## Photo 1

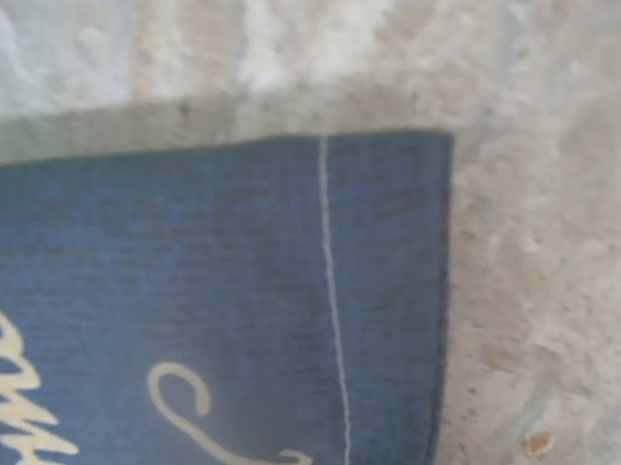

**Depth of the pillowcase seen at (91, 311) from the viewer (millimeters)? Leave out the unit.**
84

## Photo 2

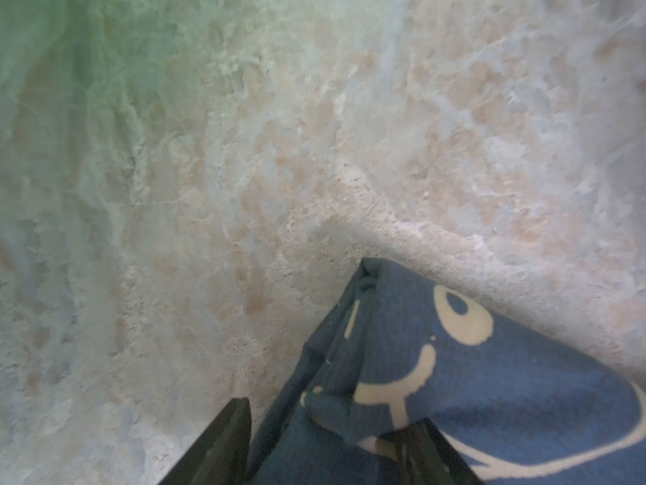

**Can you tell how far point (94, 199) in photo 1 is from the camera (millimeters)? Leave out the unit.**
83

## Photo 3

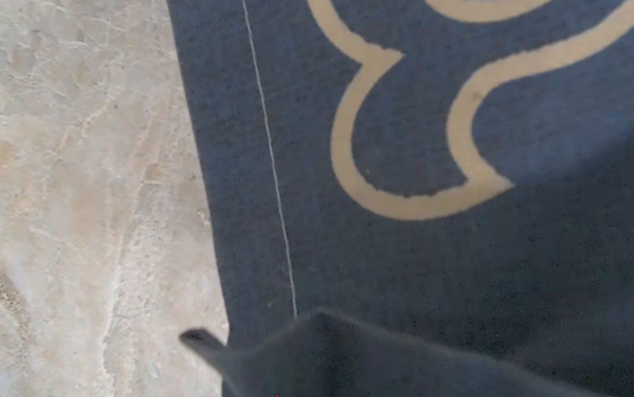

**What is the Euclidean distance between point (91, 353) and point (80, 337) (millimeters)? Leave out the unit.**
6

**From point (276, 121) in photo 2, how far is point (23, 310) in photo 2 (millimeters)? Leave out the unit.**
104

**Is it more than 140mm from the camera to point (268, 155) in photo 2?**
nope

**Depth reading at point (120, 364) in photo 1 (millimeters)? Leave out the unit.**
85

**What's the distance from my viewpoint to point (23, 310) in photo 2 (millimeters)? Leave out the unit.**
93

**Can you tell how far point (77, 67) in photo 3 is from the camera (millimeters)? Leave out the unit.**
159

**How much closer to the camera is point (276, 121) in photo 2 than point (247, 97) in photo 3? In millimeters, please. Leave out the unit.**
54

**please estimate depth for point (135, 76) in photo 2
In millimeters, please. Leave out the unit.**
84

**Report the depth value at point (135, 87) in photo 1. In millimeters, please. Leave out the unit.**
82

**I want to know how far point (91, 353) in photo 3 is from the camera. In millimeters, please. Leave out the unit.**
190

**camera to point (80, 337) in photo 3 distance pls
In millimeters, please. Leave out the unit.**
190

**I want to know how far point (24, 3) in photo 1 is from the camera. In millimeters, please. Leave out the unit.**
85

